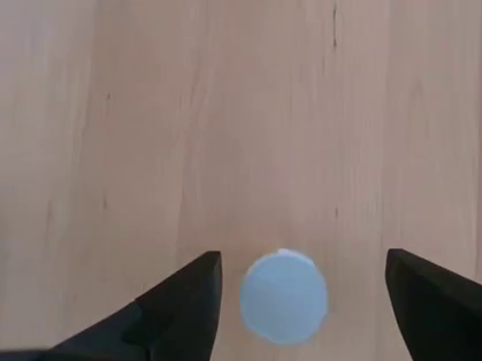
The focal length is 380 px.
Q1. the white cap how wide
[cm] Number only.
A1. 2.6

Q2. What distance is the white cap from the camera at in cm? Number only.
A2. 11.1

